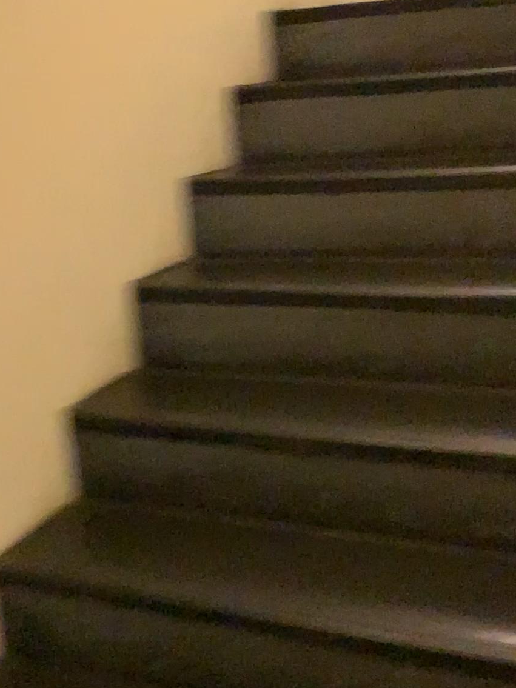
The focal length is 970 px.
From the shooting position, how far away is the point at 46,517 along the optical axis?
5.32ft

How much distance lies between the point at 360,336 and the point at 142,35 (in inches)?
27.6

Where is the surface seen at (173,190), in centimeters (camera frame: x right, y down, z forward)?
(-17, -31, 201)

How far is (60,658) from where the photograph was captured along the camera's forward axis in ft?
4.92

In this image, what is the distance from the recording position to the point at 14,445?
1526mm

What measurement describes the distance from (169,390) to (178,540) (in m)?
0.37

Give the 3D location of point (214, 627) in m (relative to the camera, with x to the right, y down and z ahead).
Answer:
(-0.06, 0.41, 1.39)

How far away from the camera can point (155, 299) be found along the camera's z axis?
1898 millimetres

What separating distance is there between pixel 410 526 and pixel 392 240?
2.18 ft

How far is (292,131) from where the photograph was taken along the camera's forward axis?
7.37 feet

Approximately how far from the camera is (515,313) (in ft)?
5.47

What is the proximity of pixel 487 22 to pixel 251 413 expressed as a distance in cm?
120

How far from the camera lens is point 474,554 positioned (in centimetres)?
146

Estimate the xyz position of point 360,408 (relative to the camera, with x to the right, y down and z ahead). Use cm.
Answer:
(17, 11, 164)

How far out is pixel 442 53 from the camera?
2.36m

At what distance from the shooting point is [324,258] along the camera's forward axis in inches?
79.0
